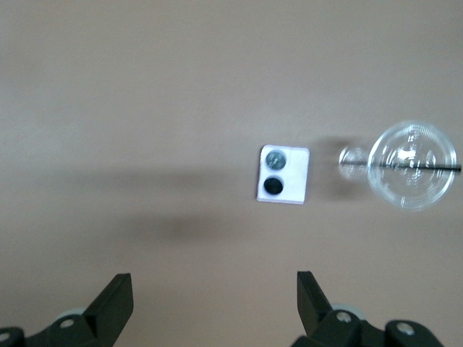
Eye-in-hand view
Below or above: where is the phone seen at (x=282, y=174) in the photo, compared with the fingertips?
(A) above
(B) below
A
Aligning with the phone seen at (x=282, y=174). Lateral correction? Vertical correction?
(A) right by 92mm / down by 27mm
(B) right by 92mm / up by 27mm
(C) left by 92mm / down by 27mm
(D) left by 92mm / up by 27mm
B
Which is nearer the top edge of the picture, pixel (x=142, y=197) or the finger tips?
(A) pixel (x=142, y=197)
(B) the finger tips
A
